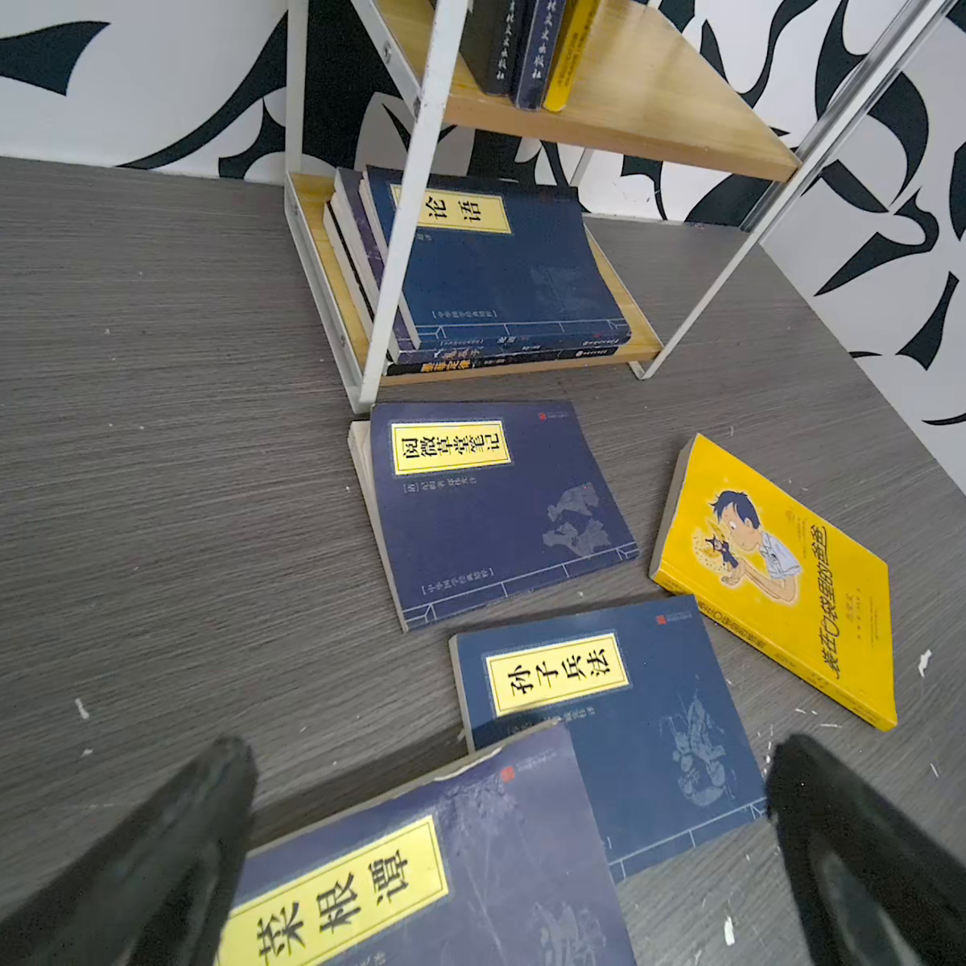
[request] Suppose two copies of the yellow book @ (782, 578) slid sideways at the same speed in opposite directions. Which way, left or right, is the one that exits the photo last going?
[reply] left
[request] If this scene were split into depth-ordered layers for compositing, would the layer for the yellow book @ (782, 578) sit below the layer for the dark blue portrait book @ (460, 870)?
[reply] yes
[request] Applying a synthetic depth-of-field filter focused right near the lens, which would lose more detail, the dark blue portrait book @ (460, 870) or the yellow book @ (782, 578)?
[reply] the yellow book
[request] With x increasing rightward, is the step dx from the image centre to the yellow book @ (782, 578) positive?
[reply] yes
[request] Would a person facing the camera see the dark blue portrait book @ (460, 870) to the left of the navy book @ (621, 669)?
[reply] no
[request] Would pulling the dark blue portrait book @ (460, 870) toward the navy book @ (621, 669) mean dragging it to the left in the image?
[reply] no
